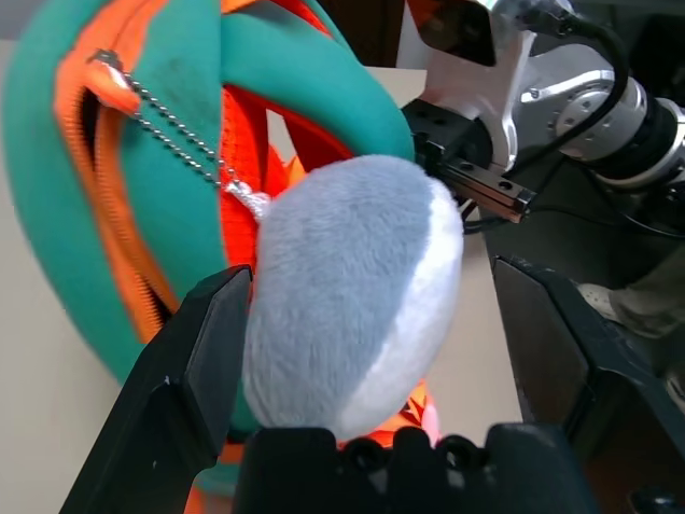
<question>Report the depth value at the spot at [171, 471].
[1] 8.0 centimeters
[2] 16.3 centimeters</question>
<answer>1</answer>
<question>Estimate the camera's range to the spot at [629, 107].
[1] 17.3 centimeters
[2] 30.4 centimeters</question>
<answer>2</answer>
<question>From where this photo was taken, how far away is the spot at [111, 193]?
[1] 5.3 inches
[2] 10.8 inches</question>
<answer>1</answer>
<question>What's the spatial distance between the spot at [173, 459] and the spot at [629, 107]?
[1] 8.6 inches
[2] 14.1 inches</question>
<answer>2</answer>
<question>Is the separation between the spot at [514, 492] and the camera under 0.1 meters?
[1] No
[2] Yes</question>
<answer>2</answer>
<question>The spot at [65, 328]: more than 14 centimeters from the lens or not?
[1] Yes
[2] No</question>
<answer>1</answer>
